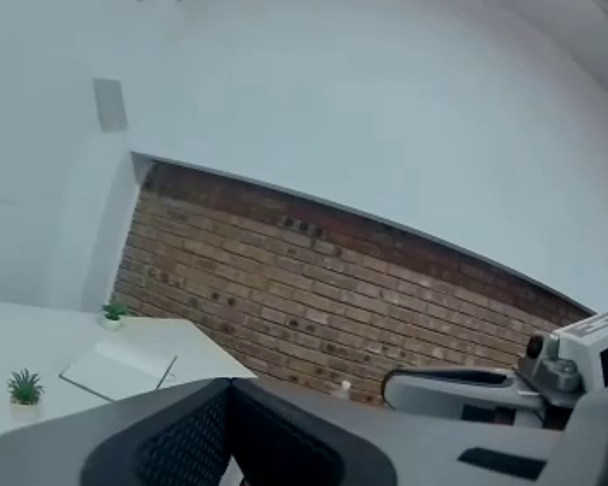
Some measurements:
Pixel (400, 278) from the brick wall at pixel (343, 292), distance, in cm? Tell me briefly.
Estimated: 27.8 cm.
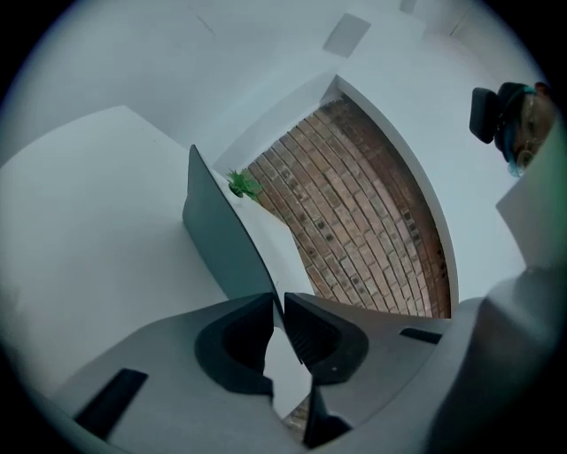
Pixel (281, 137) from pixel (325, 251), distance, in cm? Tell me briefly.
Estimated: 65.4 cm.
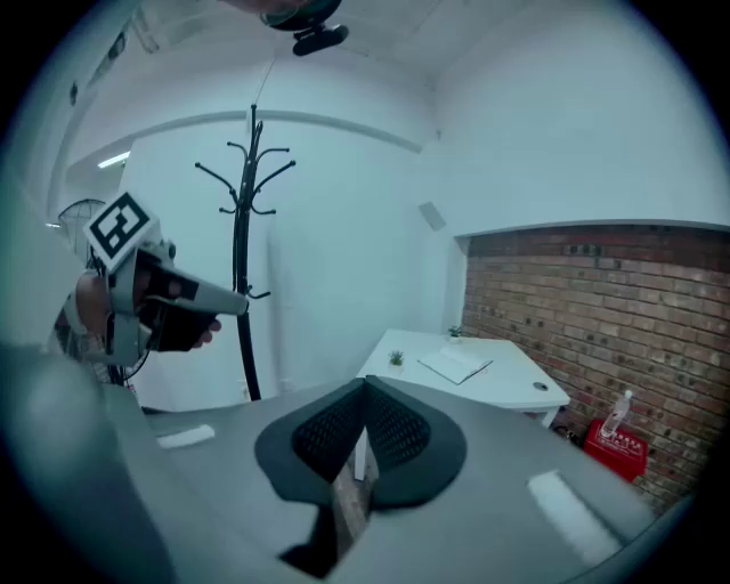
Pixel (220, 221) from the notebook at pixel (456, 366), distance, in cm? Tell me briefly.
Estimated: 136.9 cm.
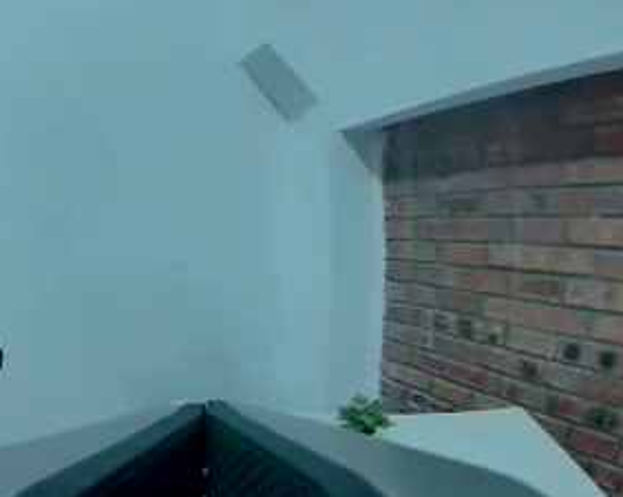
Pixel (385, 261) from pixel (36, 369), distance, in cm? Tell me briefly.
Estimated: 96.7 cm.
